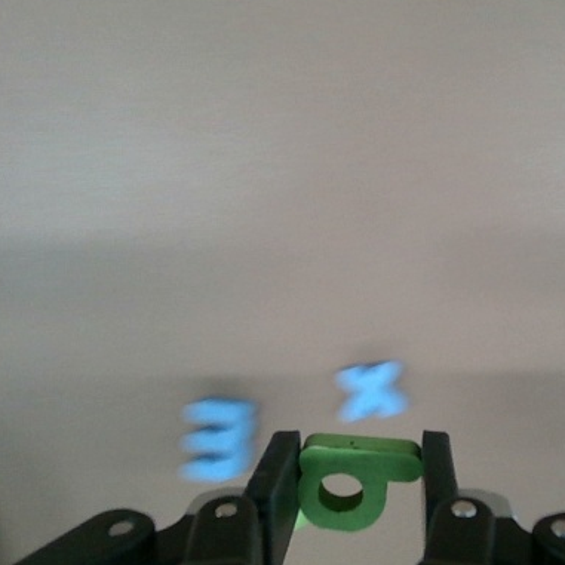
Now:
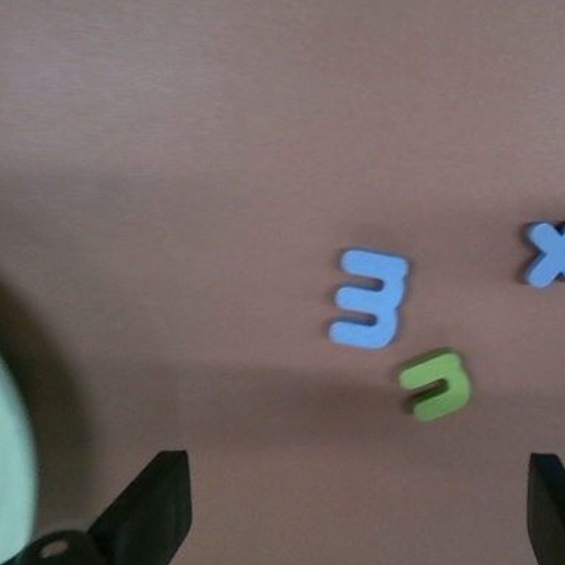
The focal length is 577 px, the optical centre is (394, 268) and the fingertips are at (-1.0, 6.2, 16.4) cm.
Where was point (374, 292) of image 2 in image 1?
[221, 433]
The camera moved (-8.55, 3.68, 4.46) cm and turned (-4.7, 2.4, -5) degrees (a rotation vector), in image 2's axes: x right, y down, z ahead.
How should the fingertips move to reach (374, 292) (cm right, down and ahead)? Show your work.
Same point in image 1: (221, 433)
Lens distortion: small
Without the rotation = (221, 433) rotated by (4.7, -2.4, 5) degrees = (186, 368)
Shift in x = 186 − 374 = -188 px
Pixels from centre = 186 − 394 = -208 px
Depth = (focal length × move right − pixels from centre × move ahead) ÷ shift = (577 × (-8.55) − (-208) × 4.46) ÷ (-188) = (-4933.35 − (-927.68)) ÷ (-188) = -4005.67 ÷ (-188) = 21.3 cm
Right of the camera = (x − centre x) × depth ÷ focal length = (374 − 394) × 21.3 ÷ 577 = -0.7 cm
Down from the camera = (y − centre y) × depth ÷ focal length = (292 − 268) × 21.3 ÷ 577 = 0.9 cm
Offset = (right, down, depth) − fingertips = (-0.7, 0.9, 21.3) − (-1.0, 6.2, 16.4) = (0.3, -5.3, 4.9) cm
Is that point where the fingertips would close? no
